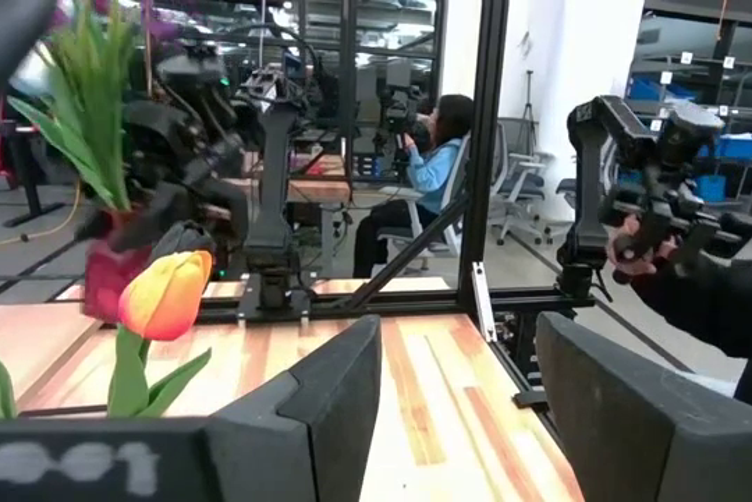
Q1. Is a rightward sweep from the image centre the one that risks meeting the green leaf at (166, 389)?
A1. no

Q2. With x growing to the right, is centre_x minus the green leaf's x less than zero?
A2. no

